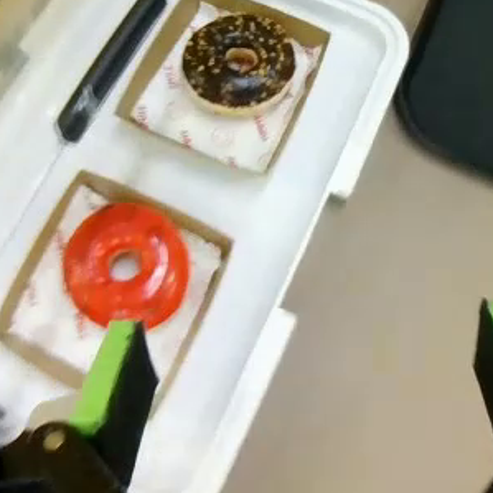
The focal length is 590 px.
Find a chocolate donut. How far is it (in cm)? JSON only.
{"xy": [239, 61], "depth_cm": 47.7}
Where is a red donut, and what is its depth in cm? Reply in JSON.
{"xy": [122, 228], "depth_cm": 40.9}
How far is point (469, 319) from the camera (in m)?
0.444
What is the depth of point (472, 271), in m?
0.459
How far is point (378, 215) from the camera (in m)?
0.471
